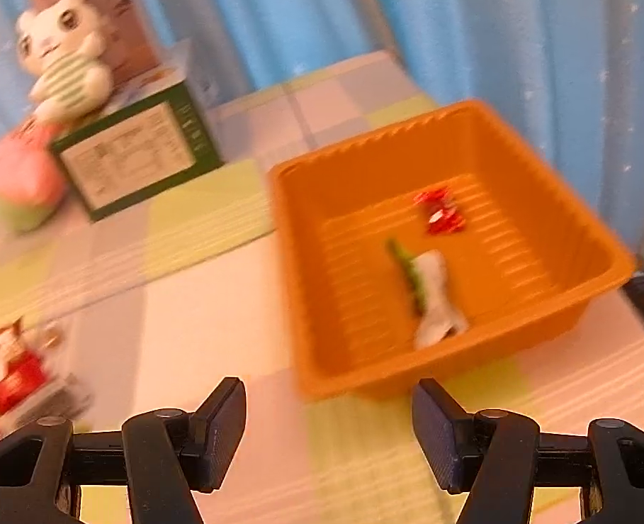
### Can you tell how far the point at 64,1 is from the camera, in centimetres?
57.6 centimetres.

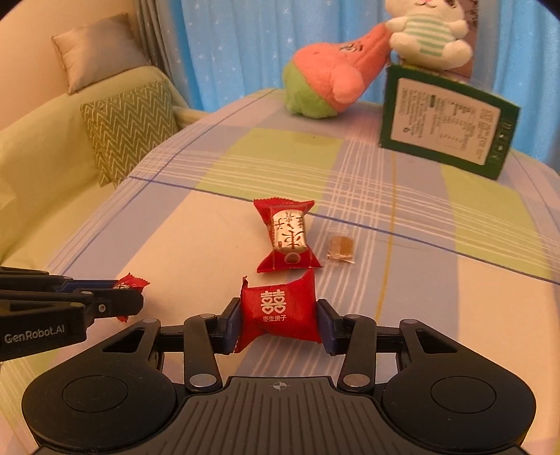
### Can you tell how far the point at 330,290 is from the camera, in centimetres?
19.7 centimetres.

